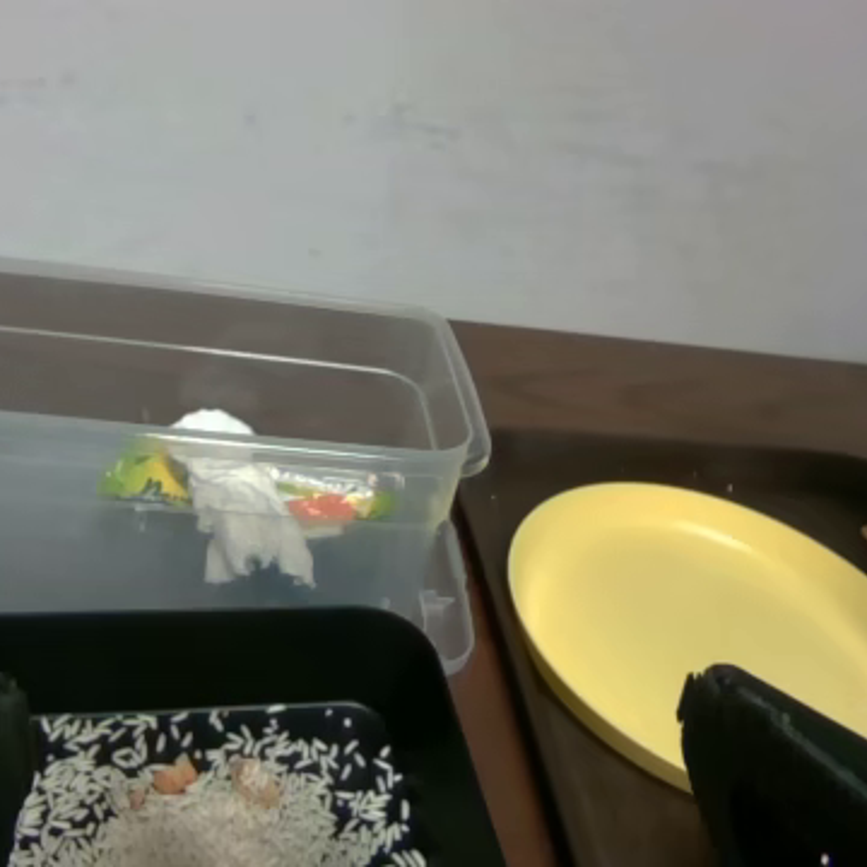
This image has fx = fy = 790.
the rice scraps @ [217, 807] from gripper fingertips	18cm
